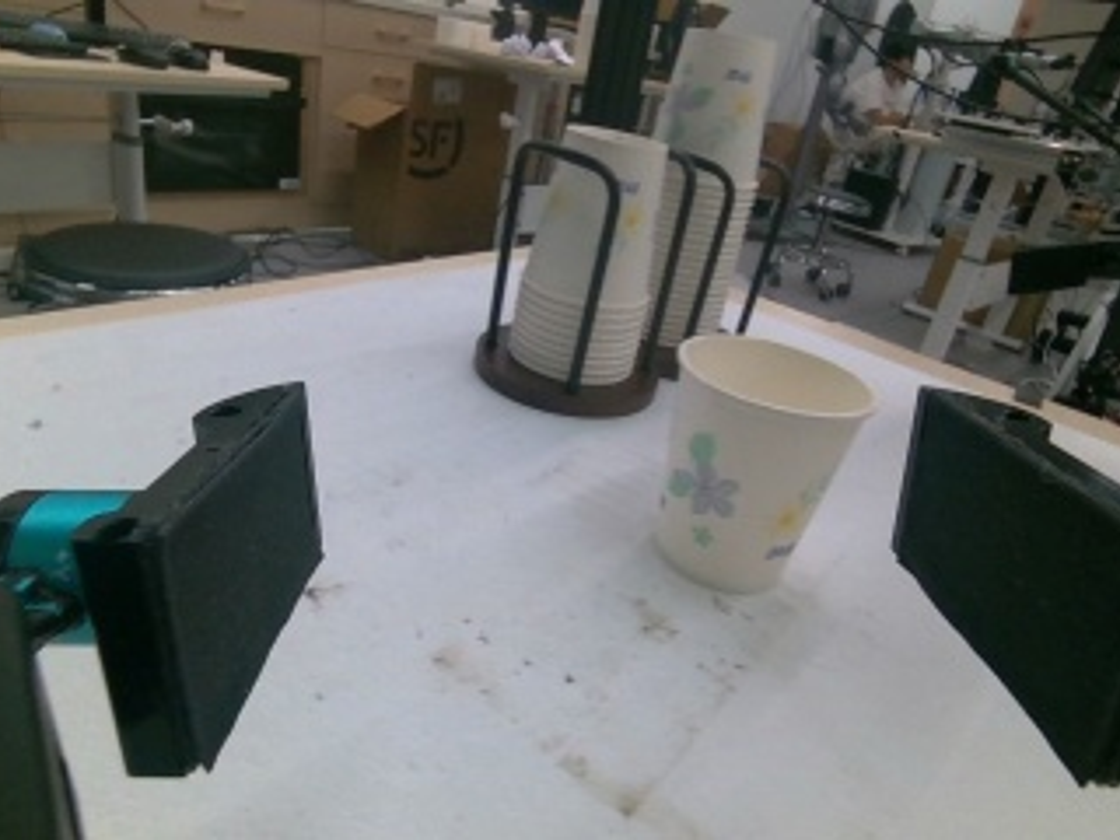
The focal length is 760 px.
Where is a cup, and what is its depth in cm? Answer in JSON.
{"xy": [750, 460], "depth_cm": 25.8}
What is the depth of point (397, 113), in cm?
259.5
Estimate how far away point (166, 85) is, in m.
1.449
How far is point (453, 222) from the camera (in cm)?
282.7
